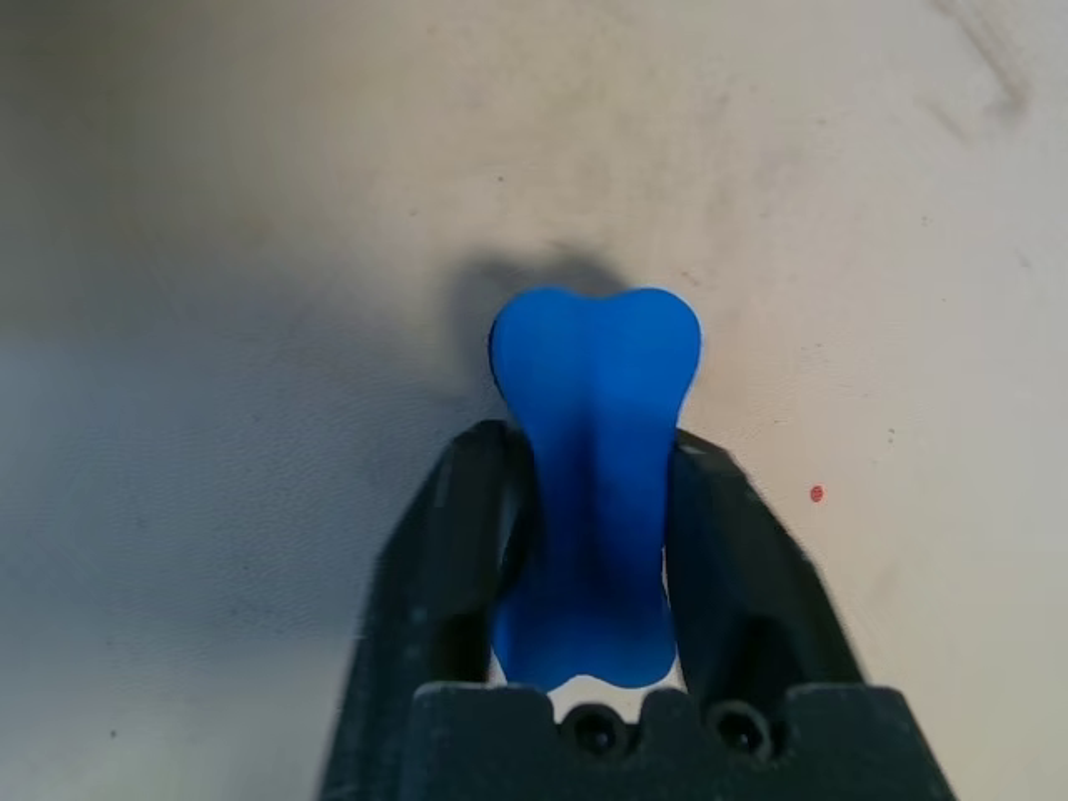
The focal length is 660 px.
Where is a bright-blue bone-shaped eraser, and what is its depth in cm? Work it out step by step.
Position in the image: (591, 418)
Edge pixels: (594, 297), (594, 675)
Apparent size = 675 - 297 = 378 px
Real size ≈ 6.5 cm
Depth = focal length × real size / apparent size = 660 × 6.5 / 378 = 11.3 cm
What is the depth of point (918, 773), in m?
0.060
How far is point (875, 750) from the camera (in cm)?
6.2
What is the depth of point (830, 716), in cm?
6.4
